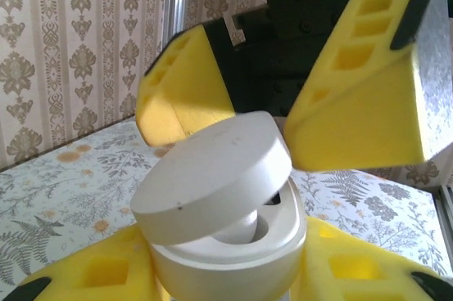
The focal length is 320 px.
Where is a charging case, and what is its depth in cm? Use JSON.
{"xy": [218, 211], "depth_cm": 6.2}
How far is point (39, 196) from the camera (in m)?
0.496
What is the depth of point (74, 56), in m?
0.634
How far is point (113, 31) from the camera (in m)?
0.706
